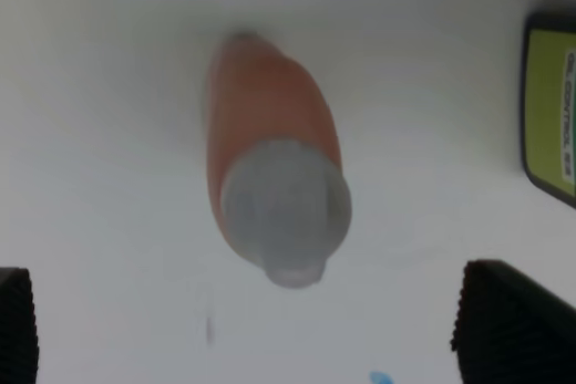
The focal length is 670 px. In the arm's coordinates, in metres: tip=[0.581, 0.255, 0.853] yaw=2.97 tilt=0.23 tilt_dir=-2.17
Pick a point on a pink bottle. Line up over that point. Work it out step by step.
Pink bottle: pixel (271, 146)
Going straight down, the gripper lands at: (242, 270)
Gap right in the image ≈ 0.007 m
Gap up in the image ≈ 0.022 m
Image right, in the arm's axes = (cos(yaw), sin(yaw)) = (cos(2.97), sin(2.97)) = (-0.985, 0.171)
Image up, in the arm's axes = (-sin(yaw), cos(yaw)) = (-0.171, -0.985)
Move = gap right × image right + gap up × image up = 0.007 × (-0.985, 0.171) + 0.022 × (-0.171, -0.985) = (-0.011, -0.020) m
New position = tip + move = (0.581, 0.255) + (-0.011, -0.020) = (0.570, 0.235) m
Distance to move = √((-0.011)² + (-0.020)²) = 0.023 m
Lined up before the move (within 0.02 m)? 0.023 ≥ 0.02, so no
